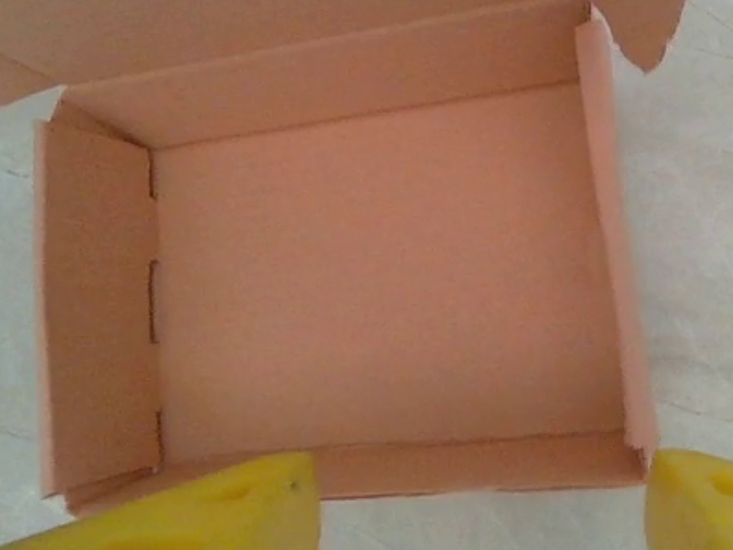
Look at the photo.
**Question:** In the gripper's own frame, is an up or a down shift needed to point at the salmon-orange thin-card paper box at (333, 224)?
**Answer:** down

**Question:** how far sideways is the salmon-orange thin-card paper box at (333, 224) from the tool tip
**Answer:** left by 4.3 cm

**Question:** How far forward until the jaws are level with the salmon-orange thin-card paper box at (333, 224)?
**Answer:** 12.8 cm

